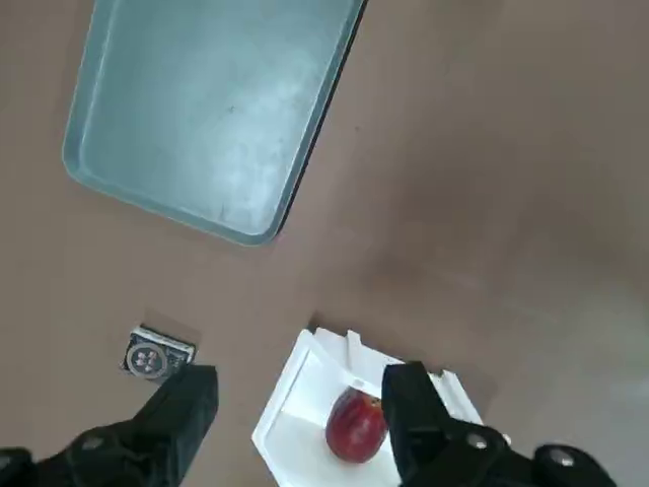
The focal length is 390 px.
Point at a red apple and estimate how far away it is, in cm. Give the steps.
Position in the image: (357, 428)
Endpoints: (330, 415), (382, 440)
Apparent size = sqrt((382 - 330)^2 + (440 - 415)^2) = 58 px
True size ≈ 6.7 cm
Distance = focal length * true size / apparent size = 390 * 6.7 / 58 = 45.1 cm
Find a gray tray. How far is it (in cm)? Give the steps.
Position in the image: (201, 95)
Endpoints: (86, 43), (318, 128)
Apparent size = sqrt((318 - 86)^2 + (128 - 43)^2) = 247 px
True size ≈ 25.6 cm
Distance = focal length * true size / apparent size = 390 * 25.6 / 247 = 40.4 cm
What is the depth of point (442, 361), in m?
0.492
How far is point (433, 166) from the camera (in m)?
0.440
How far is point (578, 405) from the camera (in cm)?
50.6
